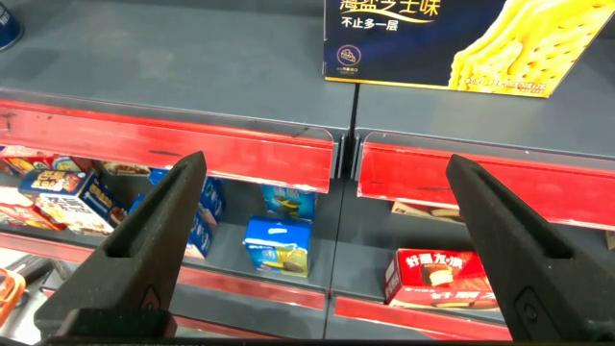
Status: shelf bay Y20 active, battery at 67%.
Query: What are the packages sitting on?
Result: They are on dark grey store shelves with red front edges.
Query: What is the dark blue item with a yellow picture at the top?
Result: A snack box
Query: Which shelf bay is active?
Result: The active shelf bay is Y20.
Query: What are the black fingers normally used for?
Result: They are used for gripping and picking up objects.
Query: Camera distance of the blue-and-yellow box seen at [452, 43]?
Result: approx. 0.206 m
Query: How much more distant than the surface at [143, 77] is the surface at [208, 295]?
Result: approx. 0.413 m
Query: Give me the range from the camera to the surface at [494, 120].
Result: approx. 0.218 m
